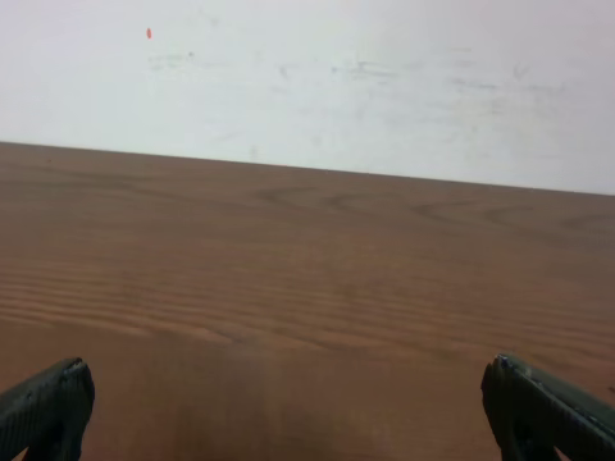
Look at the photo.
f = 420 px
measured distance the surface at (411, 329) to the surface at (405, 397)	7.1 centimeters
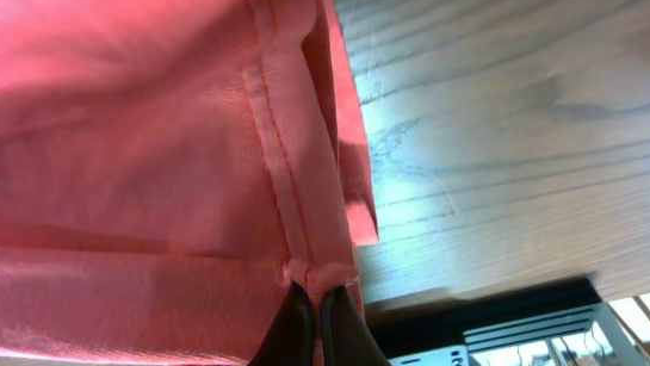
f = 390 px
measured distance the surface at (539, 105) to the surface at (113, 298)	20.9 centimeters
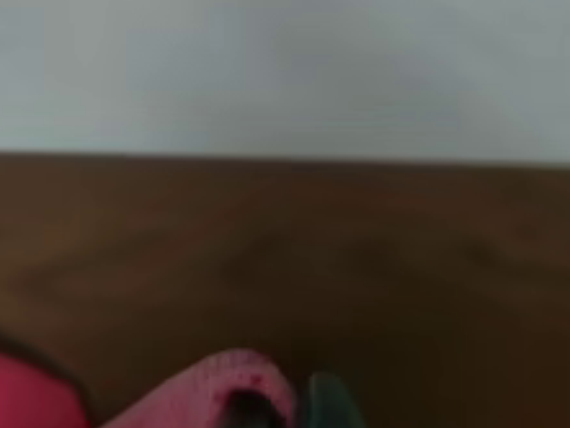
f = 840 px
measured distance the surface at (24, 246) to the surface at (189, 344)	13.4 centimeters
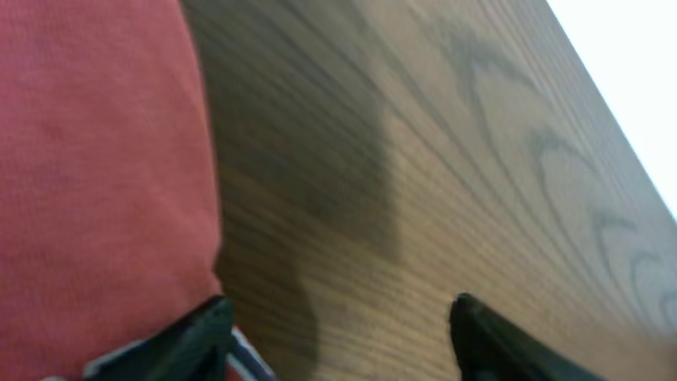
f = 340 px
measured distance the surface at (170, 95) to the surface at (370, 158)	7.9 centimeters
